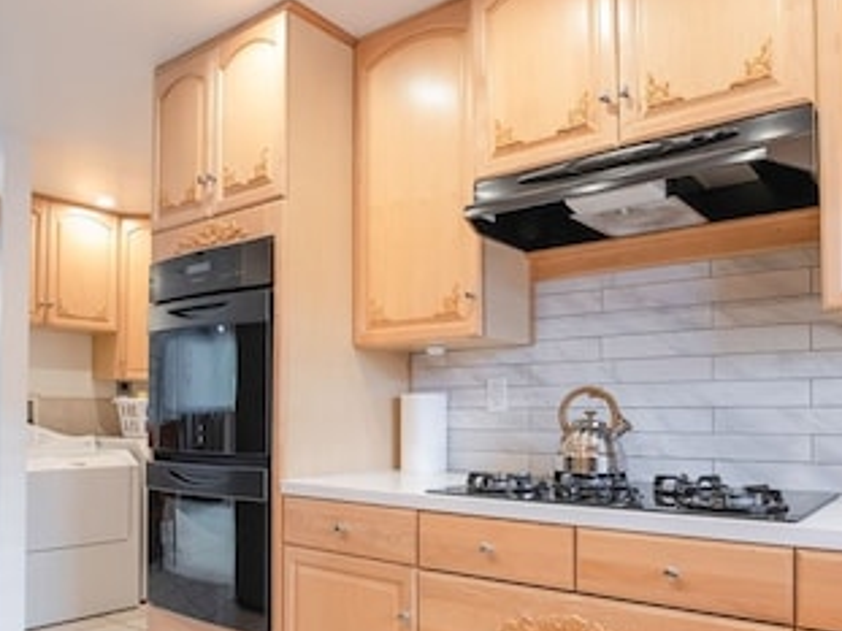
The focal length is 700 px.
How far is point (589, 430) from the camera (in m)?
2.043
